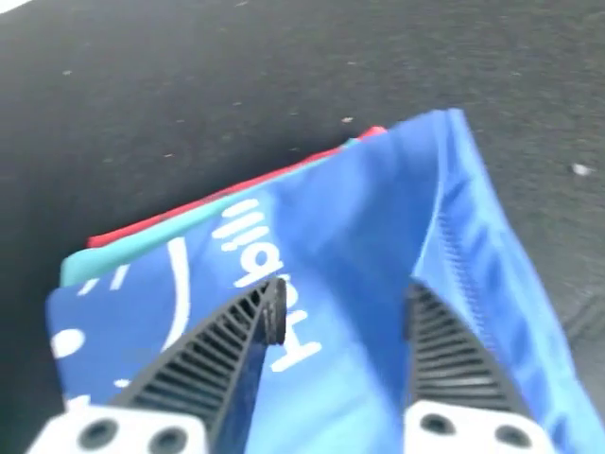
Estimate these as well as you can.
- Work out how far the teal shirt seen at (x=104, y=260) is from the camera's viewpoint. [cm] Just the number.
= 19.3
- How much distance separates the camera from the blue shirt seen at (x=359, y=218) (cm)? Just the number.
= 18.2
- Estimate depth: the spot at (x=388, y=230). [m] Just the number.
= 0.182
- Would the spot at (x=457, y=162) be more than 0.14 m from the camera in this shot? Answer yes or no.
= yes
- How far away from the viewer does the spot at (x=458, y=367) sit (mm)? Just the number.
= 92
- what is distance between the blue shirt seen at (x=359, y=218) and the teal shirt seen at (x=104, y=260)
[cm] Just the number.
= 11.5
